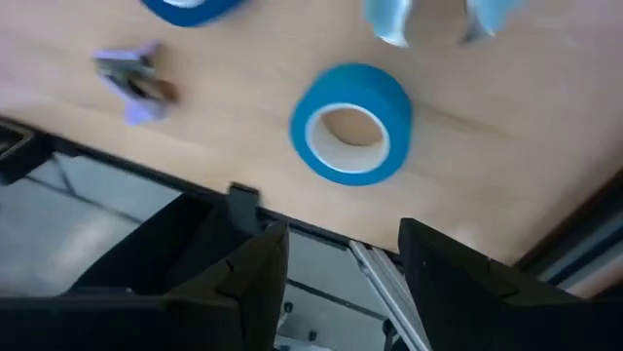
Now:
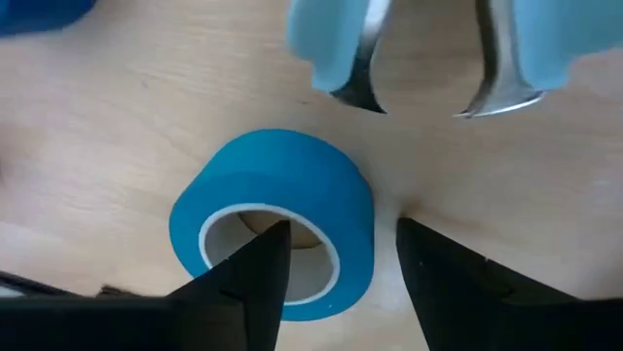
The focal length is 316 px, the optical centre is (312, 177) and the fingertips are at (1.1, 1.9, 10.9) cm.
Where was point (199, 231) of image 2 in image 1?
[307, 123]
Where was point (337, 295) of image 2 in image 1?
[384, 168]
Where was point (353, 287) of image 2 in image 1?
[395, 162]
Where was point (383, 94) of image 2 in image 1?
[411, 35]
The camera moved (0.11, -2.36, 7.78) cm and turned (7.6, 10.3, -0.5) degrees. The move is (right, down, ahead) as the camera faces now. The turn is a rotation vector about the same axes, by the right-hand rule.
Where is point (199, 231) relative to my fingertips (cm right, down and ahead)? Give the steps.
Same point in image 1: (307, 123)
Lens distortion: small
Corrected for the turn = (307, 123) rotated by (-7.6, -10.3, 0.5) degrees = (250, 165)
Parallax in y = 165 - 231 = -66 px
Pixels from centre = 165 - 177 = -12 px
Depth = (focal length * move down - pixels from centre * move ahead) / parallax = (316 * (-2.36) - (-12) * 7.78) / (-66) = (-745.76 - (-93.36)) / (-66) = -652.4 / (-66) = 9.9 cm
Right of the camera = (x - centre x) * depth / focal length = (199 - 312) * 9.9 / 316 = -3.5 cm
Down from the camera = (y - centre y) * depth / focal length = (231 - 177) * 9.9 / 316 = 1.7 cm
From the fingertips = (right, down, depth) - fingertips = (-3.5, 1.7, 9.9) - (1.1, 1.9, 10.9) = (-4.6, -0.2, -1.0) cm
Would the fingertips close on that exact spot? maybe
